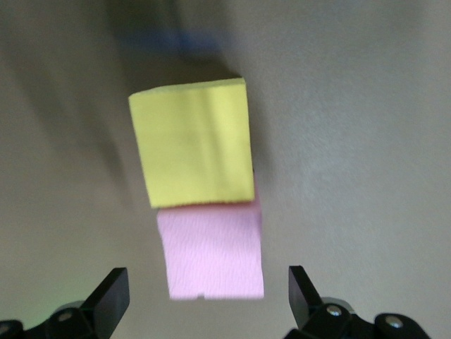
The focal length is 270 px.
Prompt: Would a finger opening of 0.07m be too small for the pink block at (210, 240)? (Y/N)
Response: N

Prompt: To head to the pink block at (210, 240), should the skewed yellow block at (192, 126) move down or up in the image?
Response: down

